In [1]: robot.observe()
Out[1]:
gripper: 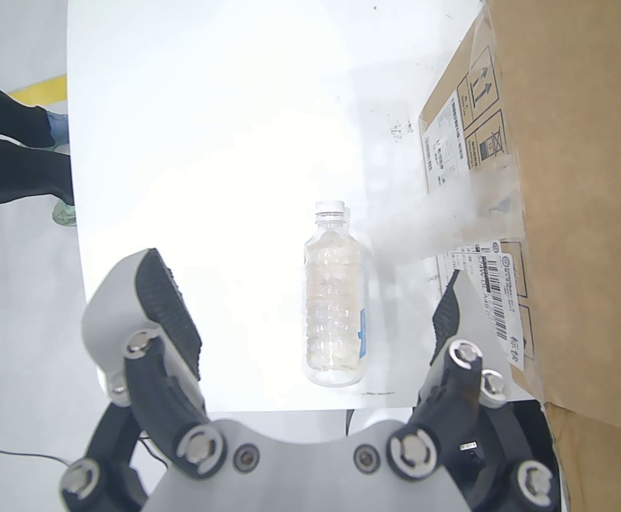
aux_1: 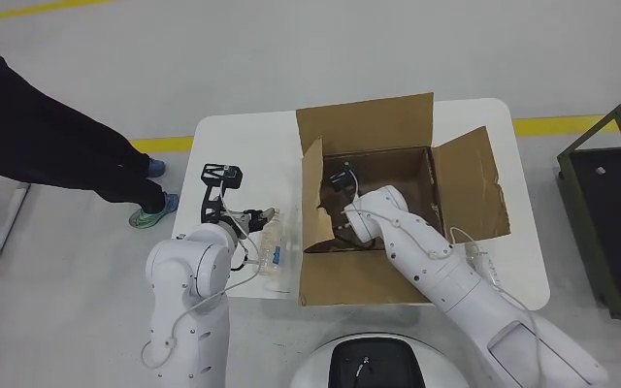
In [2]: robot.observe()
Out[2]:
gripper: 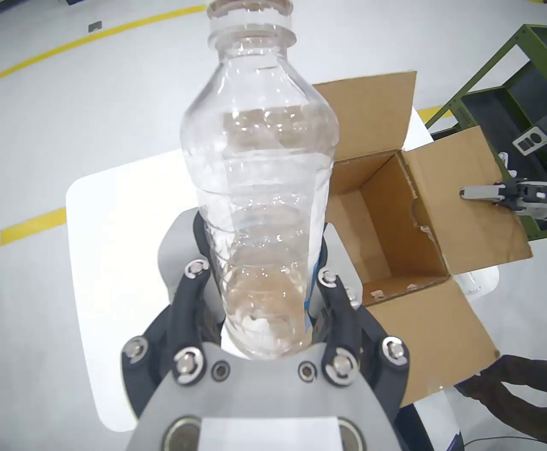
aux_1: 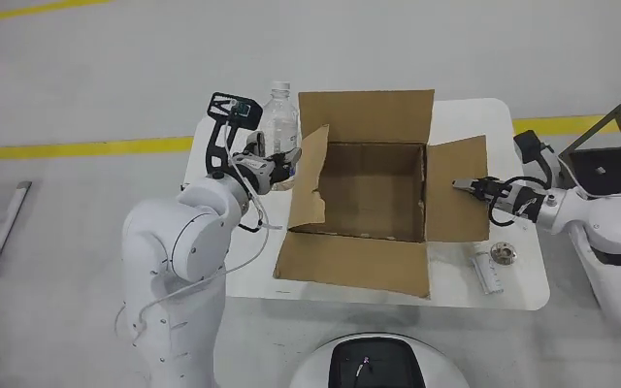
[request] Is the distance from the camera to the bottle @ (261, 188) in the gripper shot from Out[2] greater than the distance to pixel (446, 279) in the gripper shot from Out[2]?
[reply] nope
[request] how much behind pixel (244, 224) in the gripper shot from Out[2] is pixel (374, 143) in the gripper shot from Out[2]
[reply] 0.251 metres
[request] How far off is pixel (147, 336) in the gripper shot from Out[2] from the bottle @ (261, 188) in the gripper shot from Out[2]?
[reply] 0.066 metres
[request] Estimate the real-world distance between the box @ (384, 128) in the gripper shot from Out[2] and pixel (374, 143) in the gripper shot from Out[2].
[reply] 0.026 metres
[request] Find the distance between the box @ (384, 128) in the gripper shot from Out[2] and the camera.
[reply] 0.317 metres
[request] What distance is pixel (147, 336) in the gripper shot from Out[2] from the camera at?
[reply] 0.070 metres
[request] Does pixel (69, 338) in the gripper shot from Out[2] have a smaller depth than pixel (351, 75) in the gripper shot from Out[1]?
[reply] nope
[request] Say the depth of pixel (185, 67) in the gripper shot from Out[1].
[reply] 0.325 metres
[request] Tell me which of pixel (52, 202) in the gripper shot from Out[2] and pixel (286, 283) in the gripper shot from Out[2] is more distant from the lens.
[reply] pixel (52, 202) in the gripper shot from Out[2]
